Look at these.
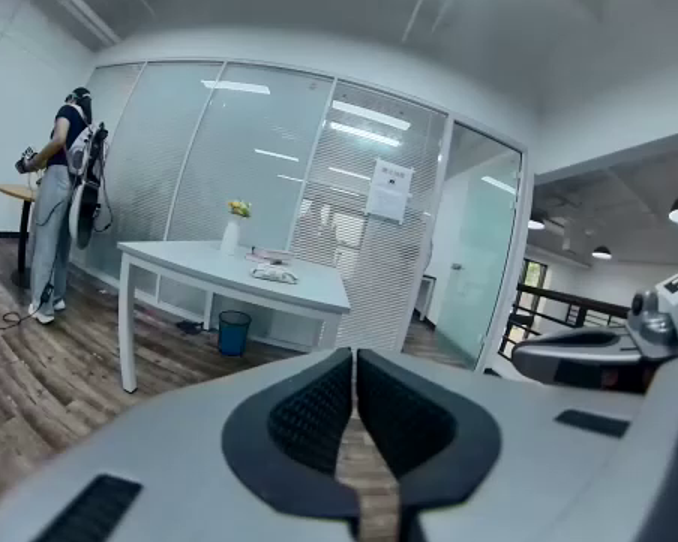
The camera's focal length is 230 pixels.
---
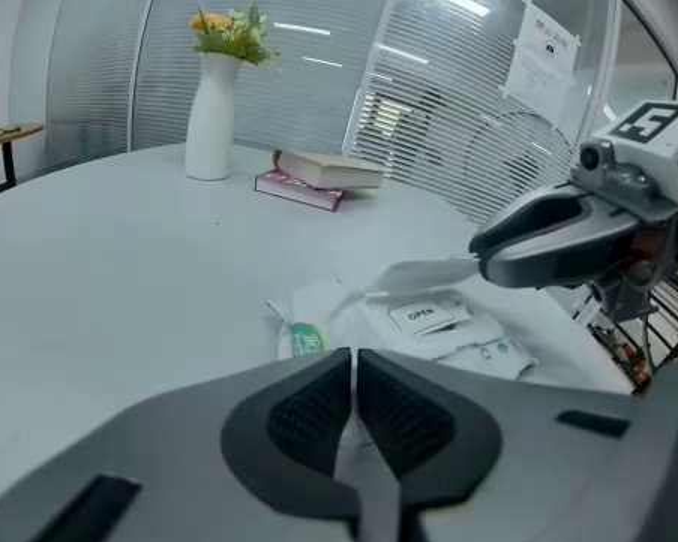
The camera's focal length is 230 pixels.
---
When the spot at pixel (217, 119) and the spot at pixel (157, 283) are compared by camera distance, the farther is the spot at pixel (217, 119).
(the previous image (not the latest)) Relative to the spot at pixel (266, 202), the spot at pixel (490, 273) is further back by 1.2 feet.
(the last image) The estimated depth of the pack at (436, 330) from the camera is 0.4 feet.
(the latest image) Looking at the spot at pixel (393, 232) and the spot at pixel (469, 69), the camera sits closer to the spot at pixel (393, 232).
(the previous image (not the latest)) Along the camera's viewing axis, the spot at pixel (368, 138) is 5.7 feet out.
